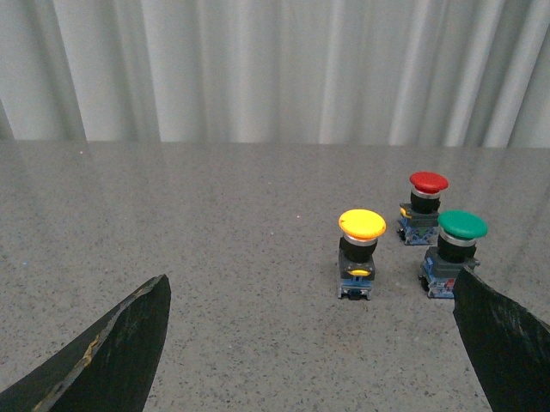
The gripper's maximum opening is 8 cm. Is the yellow button @ (x=359, y=223) too wide to go between the fingers?
Answer:
No.
What is the camera-frame offset (left/right, up/down, forward/back) of the yellow button @ (x=359, y=223) relative to the red button @ (x=428, y=182)? (in cm) A rough figure will do.
Answer:
9 to the left; 4 down; 7 back
